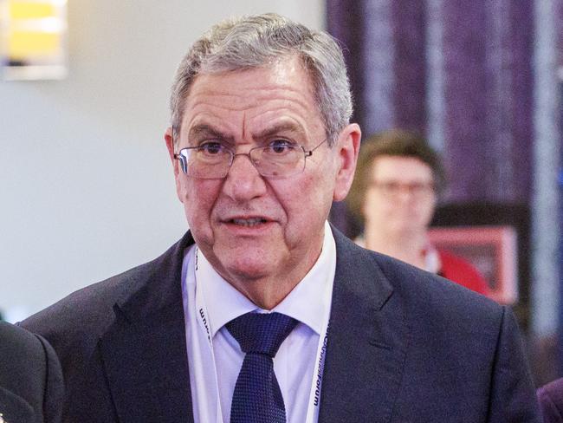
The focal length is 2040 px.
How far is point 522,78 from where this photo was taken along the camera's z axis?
24.9 feet

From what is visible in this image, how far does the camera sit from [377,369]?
3.71m

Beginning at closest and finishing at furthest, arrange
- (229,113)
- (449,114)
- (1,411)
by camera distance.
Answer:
1. (1,411)
2. (229,113)
3. (449,114)

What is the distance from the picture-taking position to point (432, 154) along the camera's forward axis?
24.5 feet

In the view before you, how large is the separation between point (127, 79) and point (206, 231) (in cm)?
488

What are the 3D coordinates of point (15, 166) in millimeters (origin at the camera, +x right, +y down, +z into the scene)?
(-1126, -189, 8617)

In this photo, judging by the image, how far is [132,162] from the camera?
8.43m

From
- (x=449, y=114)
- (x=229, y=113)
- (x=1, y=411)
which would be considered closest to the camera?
(x=1, y=411)

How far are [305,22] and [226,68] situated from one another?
14.1 feet

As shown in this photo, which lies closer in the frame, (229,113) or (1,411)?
(1,411)

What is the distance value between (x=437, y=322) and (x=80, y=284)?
4.89 m

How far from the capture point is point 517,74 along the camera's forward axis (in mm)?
7598

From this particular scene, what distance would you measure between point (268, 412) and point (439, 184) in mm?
4003

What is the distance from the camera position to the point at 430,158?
747 centimetres

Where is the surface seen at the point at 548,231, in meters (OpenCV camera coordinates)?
(1.01, 0.08, 7.71)

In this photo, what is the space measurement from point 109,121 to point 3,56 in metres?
0.54

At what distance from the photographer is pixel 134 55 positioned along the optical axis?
8.38 meters

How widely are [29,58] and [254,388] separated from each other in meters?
5.12

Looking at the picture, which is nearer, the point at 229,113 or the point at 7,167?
the point at 229,113

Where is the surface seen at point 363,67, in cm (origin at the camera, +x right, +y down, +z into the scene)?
(31, -55, 777)

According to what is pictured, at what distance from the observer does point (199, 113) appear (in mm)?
3623

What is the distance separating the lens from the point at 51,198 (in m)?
8.59

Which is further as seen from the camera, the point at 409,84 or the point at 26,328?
the point at 409,84
